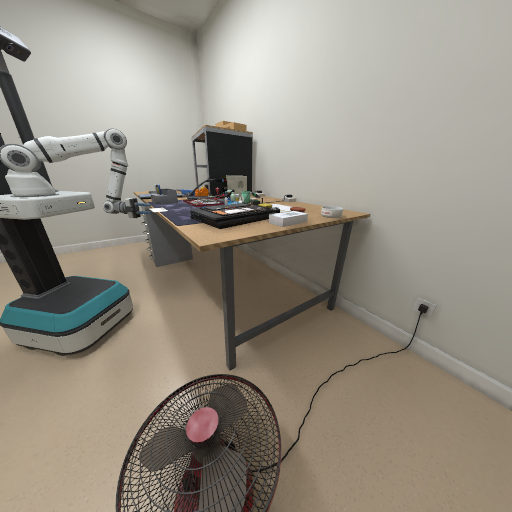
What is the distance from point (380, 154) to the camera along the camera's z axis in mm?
1093

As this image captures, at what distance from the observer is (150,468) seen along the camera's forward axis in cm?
44.7

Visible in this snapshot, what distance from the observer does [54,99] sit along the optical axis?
1.969m

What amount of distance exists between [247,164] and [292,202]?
731 millimetres

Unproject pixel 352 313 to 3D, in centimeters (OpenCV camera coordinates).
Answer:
(71.5, 42.6, 143.9)

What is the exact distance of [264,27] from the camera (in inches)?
61.45

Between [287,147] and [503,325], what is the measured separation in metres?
1.658

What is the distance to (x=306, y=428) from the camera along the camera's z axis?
2.626 feet

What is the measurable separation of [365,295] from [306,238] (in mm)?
624

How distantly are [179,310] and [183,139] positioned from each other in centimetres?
245.0

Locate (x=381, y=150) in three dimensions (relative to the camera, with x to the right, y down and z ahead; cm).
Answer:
(70.1, -58.9, 108.5)

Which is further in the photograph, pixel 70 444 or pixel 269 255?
pixel 269 255

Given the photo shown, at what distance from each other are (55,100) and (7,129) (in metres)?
0.517

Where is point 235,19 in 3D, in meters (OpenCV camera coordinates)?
(-0.191, -2.205, 1.811)

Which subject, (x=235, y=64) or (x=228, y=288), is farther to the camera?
(x=235, y=64)

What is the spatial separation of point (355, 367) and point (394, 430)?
283 mm

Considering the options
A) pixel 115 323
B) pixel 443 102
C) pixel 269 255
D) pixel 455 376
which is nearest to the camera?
pixel 443 102

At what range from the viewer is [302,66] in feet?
4.478

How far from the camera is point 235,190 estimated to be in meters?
1.766

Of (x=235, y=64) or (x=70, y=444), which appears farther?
(x=235, y=64)

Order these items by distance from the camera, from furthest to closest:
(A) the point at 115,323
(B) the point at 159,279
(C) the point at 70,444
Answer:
(B) the point at 159,279
(A) the point at 115,323
(C) the point at 70,444

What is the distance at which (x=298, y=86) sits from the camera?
1423mm

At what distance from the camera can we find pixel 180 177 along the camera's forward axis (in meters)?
2.870
